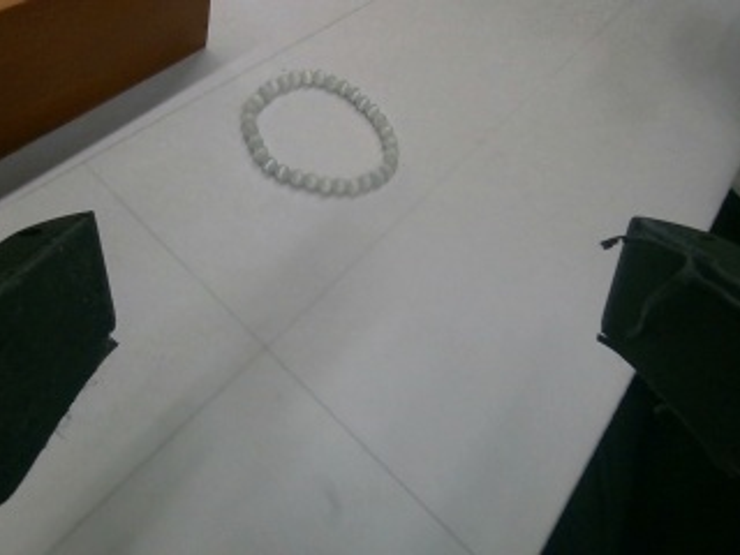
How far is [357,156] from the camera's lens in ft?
0.69

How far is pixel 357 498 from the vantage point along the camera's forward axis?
15.1cm

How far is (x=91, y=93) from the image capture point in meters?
0.17

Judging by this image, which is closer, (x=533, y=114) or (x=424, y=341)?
(x=424, y=341)

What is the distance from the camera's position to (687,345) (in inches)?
3.01

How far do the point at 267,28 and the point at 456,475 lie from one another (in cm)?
20.2

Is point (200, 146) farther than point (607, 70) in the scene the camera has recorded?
No

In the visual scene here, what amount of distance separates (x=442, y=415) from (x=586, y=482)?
63 millimetres

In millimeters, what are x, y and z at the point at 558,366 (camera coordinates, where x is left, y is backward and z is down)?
(-71, -197, 34)

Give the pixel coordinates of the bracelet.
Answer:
(320, 132)

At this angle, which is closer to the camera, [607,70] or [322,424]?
[322,424]

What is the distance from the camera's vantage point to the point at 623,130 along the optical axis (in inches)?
10.94

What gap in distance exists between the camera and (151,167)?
0.17 m

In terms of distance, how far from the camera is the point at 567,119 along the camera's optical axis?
0.27 m

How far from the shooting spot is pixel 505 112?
252 millimetres

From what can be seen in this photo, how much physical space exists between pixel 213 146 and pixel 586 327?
16.4cm

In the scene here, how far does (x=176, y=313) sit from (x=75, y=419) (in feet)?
0.14

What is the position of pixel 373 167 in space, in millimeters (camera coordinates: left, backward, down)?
(-1, -209, -45)
